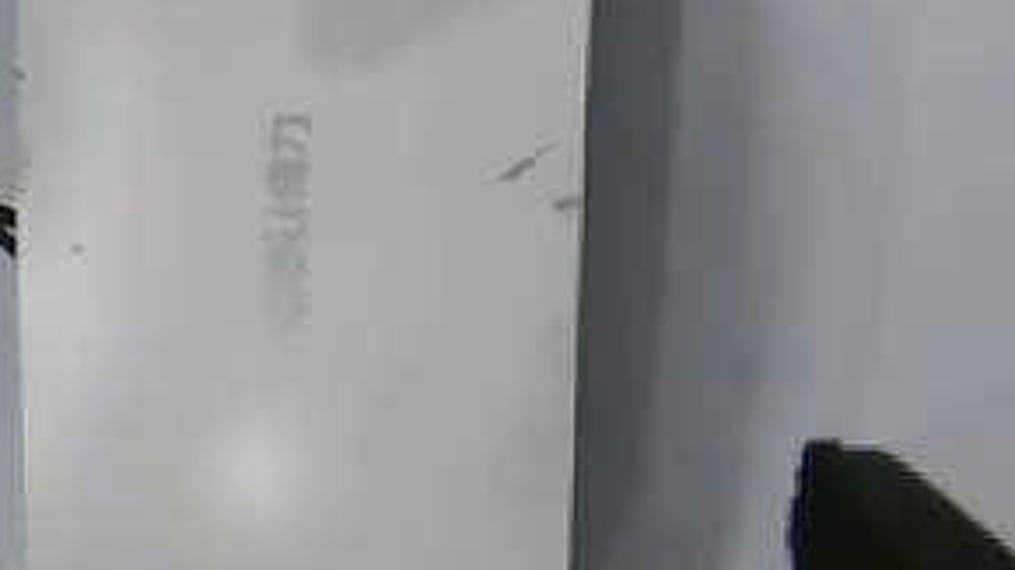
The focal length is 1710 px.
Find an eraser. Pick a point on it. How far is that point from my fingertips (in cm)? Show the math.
Where the fingertips would meet: at (359, 564), depth ≈ 12.1 cm
Eraser: at (306, 173), depth ≈ 17.6 cm
Forward = object depth - fingertip depth = 17.6 - 12.1 = 5.5 cm
Right of the fingertips ≈ -0.6 cm
Down from the fingertips ≈ -2.9 cm
Straight-line distance = sqrt(forward^2 + right^2 + down^2) = sqrt(5.5^2 + (-0.6)^2 + (-2.9)^2) = 6.2 cm
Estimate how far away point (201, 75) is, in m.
0.177
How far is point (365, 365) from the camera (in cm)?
17.8
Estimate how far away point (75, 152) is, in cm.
18.0
